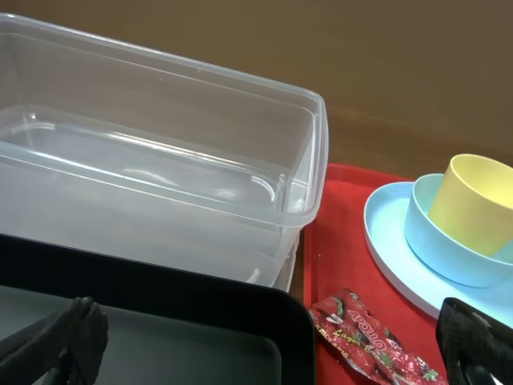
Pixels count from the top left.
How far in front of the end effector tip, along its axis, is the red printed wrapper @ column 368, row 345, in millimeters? 97 millimeters forward.
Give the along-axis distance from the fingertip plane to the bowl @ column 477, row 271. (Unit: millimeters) 156 millimeters forward.
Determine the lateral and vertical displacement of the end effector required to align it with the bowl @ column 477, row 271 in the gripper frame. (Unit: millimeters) The gripper should go 169 millimeters right and 110 millimeters down.
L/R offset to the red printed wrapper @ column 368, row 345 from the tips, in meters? Approximately 0.067 meters right.
